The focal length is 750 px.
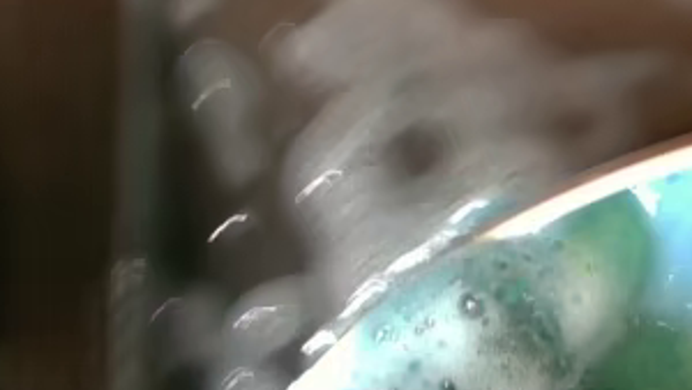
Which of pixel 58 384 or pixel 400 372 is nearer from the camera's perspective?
pixel 400 372

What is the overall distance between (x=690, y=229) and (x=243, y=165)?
2.24 inches

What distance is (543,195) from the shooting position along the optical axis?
9.2cm

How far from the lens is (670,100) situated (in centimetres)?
8.6

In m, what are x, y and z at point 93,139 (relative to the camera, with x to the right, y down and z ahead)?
(-0.031, -0.007, 0.099)

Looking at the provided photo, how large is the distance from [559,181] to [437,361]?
0.03m

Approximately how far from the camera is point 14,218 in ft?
0.35

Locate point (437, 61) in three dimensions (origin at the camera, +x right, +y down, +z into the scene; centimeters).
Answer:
(1.1, -1.6, 9.0)

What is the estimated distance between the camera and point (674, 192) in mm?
86

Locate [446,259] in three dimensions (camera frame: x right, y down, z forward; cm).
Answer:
(1.3, 0.8, 9.7)

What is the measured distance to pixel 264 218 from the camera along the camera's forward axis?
10.2 centimetres

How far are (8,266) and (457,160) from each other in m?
0.06

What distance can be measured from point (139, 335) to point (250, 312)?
1.6 centimetres

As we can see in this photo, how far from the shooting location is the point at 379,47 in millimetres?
90

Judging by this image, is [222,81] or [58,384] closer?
[222,81]

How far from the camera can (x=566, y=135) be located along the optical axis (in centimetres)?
9.0

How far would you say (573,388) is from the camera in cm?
9.6

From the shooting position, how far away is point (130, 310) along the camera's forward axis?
11.0 centimetres

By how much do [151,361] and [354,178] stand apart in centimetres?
4.1

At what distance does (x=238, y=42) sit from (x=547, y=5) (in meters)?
0.04
